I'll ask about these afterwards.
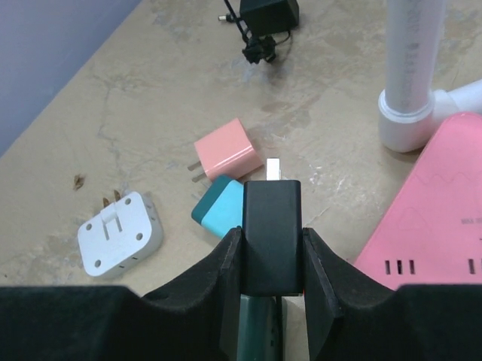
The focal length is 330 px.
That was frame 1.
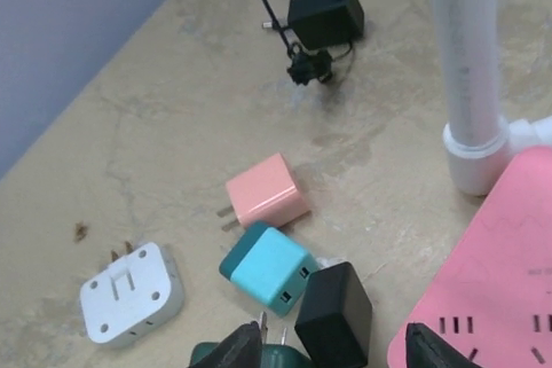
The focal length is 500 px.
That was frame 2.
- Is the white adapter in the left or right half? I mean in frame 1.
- Left
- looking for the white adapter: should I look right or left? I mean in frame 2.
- Left
